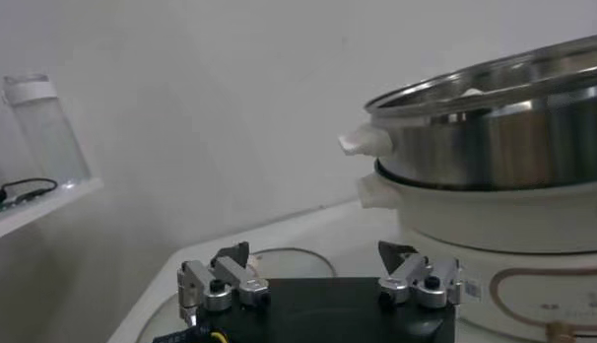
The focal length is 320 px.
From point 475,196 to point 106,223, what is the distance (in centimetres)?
73.4

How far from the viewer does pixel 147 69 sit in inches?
25.18

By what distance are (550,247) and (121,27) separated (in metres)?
0.73

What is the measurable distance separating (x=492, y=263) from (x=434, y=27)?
1.738ft

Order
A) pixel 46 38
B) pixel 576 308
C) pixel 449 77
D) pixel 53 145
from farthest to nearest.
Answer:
pixel 46 38 > pixel 53 145 > pixel 449 77 > pixel 576 308

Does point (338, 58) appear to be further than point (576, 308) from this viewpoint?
Yes

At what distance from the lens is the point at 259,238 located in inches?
25.29

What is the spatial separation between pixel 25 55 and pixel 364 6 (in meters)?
0.67

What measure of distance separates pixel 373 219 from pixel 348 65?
306mm

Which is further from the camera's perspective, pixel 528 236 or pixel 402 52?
pixel 402 52

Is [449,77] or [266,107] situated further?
[266,107]

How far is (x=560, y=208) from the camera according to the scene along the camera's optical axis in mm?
223

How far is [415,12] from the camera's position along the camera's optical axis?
0.63m

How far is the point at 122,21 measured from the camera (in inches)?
24.36

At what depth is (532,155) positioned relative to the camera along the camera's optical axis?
0.714 feet

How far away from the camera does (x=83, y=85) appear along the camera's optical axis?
0.65 m

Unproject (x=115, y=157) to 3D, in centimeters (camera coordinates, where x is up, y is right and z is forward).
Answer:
(3.0, -38.6, 67.8)

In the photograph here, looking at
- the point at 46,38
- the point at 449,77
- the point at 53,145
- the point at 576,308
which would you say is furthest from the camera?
the point at 46,38

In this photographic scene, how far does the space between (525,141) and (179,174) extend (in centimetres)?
62.3

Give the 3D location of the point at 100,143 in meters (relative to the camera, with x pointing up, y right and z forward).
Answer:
(0.059, -0.414, 0.671)

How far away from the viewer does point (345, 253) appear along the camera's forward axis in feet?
1.65

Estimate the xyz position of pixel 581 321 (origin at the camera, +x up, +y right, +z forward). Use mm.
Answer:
(-111, 209, 238)

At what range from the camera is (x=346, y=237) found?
0.55 meters
